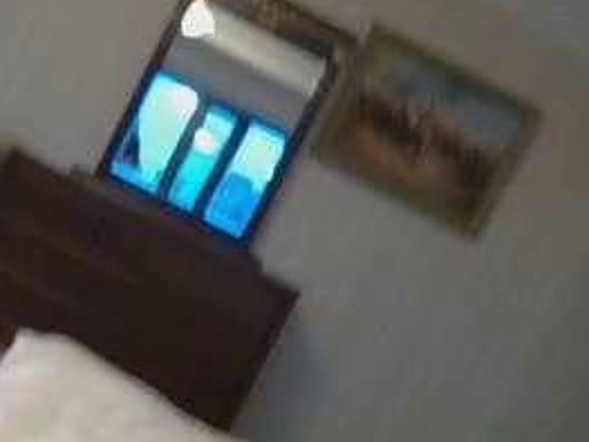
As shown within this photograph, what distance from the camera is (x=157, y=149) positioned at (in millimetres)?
3617

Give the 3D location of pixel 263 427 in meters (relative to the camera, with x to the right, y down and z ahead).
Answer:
(-0.133, 0.877, 3.703)

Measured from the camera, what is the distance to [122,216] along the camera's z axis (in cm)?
315.4

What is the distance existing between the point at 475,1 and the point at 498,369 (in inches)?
60.90

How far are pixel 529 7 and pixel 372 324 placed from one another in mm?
1469

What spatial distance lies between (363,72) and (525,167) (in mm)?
789

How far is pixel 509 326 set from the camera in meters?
3.78

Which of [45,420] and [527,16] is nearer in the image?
[45,420]

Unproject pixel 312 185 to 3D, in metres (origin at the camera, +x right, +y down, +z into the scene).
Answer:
(0.074, -0.144, 3.706)

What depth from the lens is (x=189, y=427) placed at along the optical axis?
5.277ft

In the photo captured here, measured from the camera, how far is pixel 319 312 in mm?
3716

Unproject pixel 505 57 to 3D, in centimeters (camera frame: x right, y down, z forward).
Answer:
(87.7, -67.6, 376.6)

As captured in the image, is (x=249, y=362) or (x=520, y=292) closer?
(x=249, y=362)

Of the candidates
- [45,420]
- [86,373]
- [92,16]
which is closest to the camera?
[45,420]

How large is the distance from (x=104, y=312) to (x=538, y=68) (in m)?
2.06

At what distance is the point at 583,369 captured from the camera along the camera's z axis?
12.498ft

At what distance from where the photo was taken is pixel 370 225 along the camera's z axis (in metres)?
3.73

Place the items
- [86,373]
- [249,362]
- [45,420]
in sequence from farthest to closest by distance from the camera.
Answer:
1. [249,362]
2. [86,373]
3. [45,420]

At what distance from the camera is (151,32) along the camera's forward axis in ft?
11.95

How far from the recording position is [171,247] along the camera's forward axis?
3170mm

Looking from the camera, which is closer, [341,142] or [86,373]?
[86,373]

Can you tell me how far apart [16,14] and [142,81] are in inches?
22.62

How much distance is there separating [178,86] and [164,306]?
0.96m
